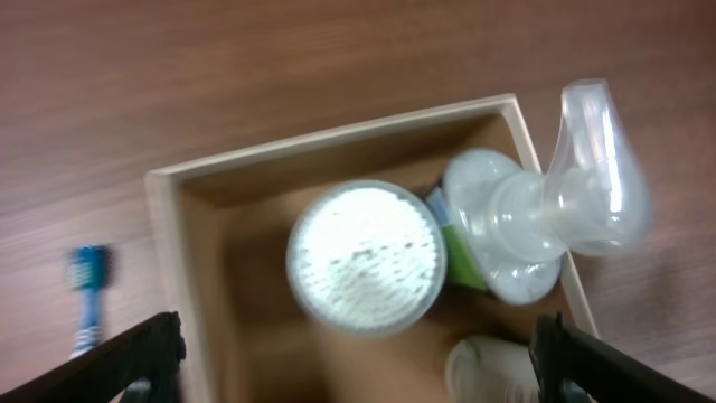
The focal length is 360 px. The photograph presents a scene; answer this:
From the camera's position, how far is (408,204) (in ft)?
0.642

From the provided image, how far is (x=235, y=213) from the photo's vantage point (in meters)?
0.267

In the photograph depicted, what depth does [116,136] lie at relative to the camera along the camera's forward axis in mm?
271

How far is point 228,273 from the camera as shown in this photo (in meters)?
0.259

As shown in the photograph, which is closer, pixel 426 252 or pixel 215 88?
pixel 426 252

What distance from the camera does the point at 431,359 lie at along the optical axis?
264 mm

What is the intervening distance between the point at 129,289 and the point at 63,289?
0.044 metres

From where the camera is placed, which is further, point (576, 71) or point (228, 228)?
point (576, 71)

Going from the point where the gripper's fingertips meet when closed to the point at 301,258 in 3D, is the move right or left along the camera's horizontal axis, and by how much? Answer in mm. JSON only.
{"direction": "left", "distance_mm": 28}

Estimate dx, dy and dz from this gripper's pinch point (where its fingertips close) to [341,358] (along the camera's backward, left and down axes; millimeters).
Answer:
(-162, 11, 77)

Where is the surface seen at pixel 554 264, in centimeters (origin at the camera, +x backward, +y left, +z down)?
(-18.2, -9.8, 3.1)

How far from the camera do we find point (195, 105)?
280 mm

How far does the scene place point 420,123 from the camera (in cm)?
19.1

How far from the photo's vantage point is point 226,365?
19.7cm

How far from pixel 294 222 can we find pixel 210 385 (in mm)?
129

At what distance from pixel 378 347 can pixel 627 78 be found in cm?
31.8

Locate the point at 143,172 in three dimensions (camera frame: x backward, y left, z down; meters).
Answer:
(-0.268, 0.159, -0.022)

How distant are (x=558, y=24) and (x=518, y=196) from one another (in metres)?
0.257

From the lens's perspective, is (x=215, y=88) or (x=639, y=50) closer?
(x=215, y=88)

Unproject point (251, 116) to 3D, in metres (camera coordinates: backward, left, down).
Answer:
(-0.283, 0.084, -0.067)

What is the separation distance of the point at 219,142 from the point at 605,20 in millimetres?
360

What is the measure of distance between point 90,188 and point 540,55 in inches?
14.96

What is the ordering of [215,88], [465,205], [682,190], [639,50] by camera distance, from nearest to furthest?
[465,205] < [215,88] < [682,190] < [639,50]

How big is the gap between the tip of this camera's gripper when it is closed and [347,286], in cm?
9.3

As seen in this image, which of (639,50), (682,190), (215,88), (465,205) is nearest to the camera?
(465,205)

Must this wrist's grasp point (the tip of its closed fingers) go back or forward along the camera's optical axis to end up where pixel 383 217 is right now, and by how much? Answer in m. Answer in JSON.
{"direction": "forward", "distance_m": 0.097}

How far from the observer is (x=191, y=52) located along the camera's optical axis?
0.944ft
